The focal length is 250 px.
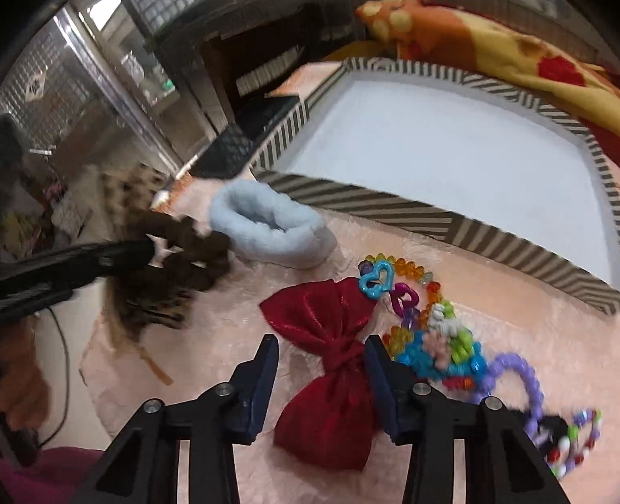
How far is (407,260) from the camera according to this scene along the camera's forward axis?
0.15 meters

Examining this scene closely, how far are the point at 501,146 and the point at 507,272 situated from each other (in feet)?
0.45

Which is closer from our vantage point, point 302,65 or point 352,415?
point 352,415

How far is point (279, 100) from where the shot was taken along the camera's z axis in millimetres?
283

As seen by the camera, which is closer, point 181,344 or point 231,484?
point 231,484

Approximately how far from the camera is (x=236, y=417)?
0.209 feet

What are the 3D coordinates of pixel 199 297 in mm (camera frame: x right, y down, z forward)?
(-86, 33, 176)

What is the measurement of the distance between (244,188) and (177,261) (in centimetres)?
6.2

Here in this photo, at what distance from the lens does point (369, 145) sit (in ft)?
0.67

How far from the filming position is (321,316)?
130 mm

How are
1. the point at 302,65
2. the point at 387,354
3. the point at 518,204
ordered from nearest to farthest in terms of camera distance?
1. the point at 387,354
2. the point at 518,204
3. the point at 302,65

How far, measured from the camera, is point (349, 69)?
0.26 meters

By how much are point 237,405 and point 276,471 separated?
0.276 feet

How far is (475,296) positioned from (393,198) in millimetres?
79

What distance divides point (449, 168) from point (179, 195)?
26.8 centimetres

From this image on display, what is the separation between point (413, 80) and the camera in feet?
0.77

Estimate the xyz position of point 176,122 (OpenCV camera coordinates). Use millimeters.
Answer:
(-1063, -1068, 1588)

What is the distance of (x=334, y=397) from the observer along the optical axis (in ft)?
0.34

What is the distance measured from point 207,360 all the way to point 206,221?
12.2cm

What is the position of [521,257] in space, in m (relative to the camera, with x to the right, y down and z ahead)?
(0.128, -0.001, 0.110)

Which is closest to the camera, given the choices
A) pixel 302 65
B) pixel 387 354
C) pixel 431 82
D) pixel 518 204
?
pixel 387 354

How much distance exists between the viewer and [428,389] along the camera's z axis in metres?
0.07

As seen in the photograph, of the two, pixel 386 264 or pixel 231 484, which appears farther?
pixel 386 264
